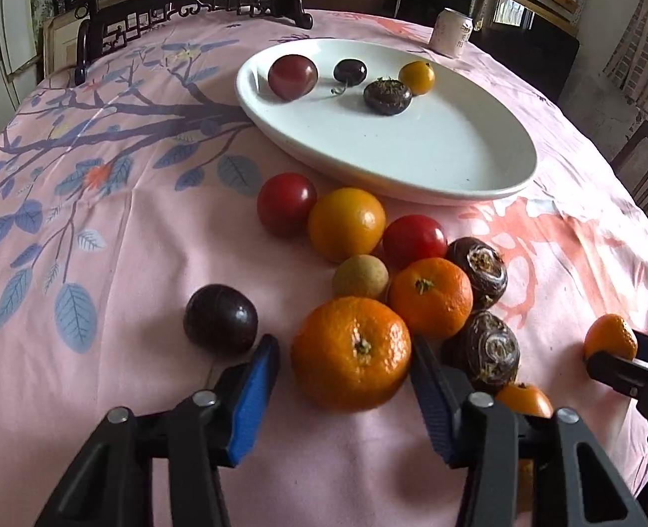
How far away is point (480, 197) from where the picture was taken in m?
0.149

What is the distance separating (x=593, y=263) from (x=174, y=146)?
1.118ft

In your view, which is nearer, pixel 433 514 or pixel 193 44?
pixel 433 514

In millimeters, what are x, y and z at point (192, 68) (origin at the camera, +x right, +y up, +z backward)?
(-151, 216, -269)

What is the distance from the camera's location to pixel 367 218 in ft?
0.454

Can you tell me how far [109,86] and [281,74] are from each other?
0.242 meters

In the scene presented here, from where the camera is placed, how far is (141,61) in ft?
0.944

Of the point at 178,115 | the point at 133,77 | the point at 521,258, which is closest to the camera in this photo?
the point at 521,258

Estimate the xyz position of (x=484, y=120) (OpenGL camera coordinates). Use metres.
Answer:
(0.157, 0.143, -0.249)

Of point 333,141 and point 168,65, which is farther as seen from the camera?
point 168,65

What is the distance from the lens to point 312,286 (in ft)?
0.475

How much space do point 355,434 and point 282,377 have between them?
0.125 feet

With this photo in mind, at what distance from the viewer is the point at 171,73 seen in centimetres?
26.3

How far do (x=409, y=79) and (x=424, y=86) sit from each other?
0.016 meters

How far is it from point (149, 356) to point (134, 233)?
0.071 metres

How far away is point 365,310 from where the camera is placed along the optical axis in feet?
0.354

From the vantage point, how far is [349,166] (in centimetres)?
14.5

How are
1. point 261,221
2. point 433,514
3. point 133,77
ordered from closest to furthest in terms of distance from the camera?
point 433,514 → point 261,221 → point 133,77

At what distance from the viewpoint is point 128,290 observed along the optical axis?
0.129m

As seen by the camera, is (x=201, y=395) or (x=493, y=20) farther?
(x=493, y=20)

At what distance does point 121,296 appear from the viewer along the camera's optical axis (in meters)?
0.127

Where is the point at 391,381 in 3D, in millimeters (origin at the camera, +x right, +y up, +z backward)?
(23, -40, -97)

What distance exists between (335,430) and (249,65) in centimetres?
25.4
